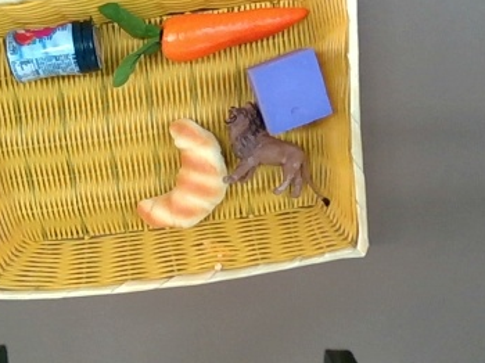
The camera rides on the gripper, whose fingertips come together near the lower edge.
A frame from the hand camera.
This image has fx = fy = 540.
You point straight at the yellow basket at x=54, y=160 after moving 14.2cm to the left and 2.1cm up.
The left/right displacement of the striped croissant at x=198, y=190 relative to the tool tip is 0.6cm to the right.
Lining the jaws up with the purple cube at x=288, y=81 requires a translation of 8.7cm to the right and 9.8cm up.
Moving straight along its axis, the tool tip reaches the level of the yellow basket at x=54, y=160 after 39.3cm.
